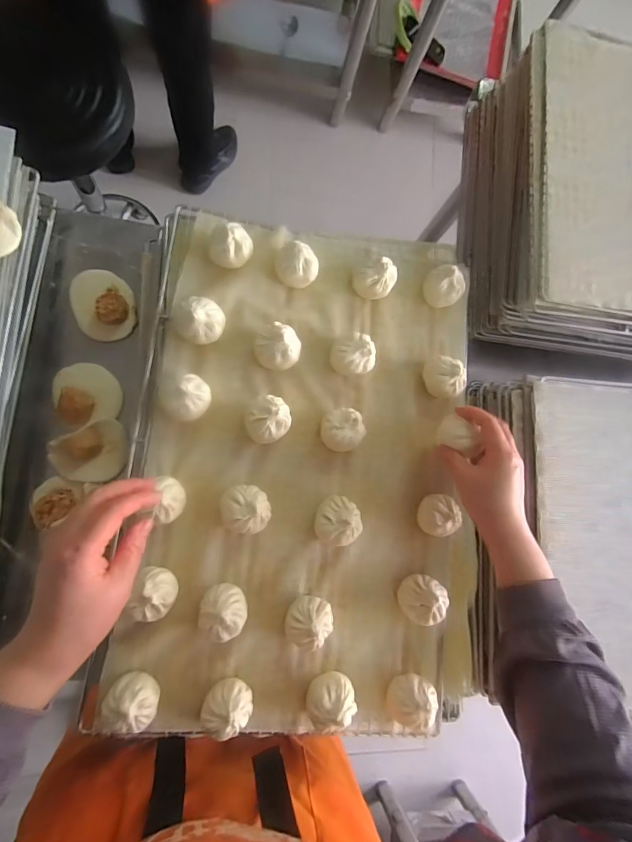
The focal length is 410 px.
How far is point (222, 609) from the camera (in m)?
0.410
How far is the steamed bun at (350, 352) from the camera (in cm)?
50.9
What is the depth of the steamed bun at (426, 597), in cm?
48.6
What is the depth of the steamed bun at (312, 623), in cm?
45.2
